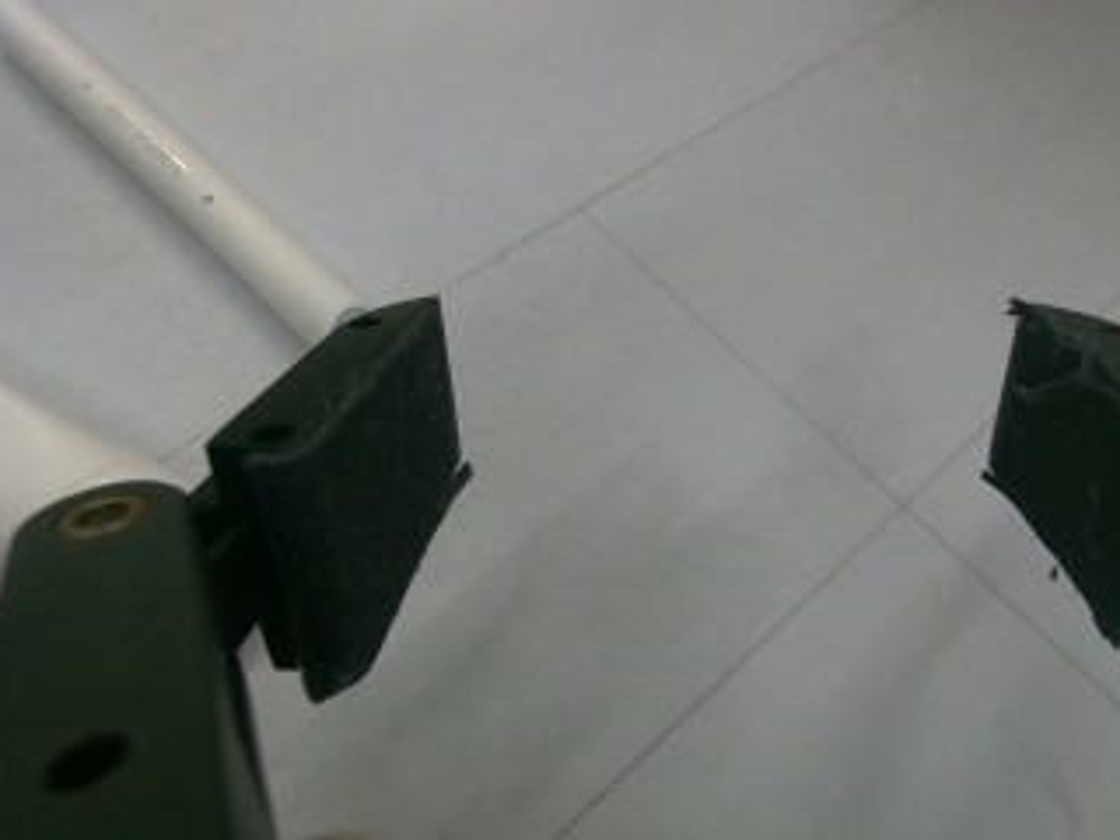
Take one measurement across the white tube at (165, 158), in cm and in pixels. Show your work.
True size ≈ 1.1 cm
Opposite edges: (144, 181), (183, 141)
Size in the image = √((183 − 144)² + (181 − 141)²) = 56 px
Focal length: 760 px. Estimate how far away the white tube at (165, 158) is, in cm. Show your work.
Depth = focal length × true size ÷ size in the image = 760 × 1.1 ÷ 56 = 14.9 cm
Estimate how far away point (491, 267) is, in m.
0.157
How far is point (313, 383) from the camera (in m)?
0.080
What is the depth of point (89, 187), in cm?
16.3
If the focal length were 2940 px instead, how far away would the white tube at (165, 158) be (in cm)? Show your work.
Depth = focal length × true size ÷ size in the image = 2940 × 1.1 ÷ 56 = 57.8 cm
